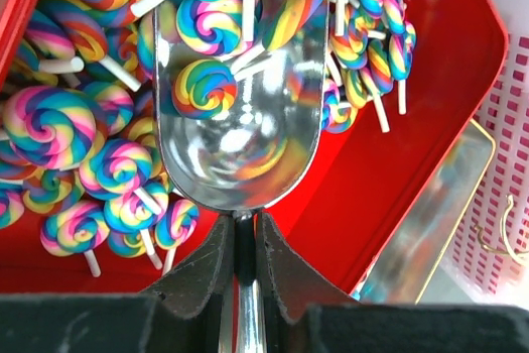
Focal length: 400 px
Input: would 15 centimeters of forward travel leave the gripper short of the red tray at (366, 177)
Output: No.
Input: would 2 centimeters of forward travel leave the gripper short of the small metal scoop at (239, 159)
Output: No.
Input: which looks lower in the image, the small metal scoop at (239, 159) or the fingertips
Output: The fingertips.
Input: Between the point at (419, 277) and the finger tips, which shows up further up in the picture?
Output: The finger tips.
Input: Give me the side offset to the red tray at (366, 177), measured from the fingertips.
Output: 0.066 meters to the right.
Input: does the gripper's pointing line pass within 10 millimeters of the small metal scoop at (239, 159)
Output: No.
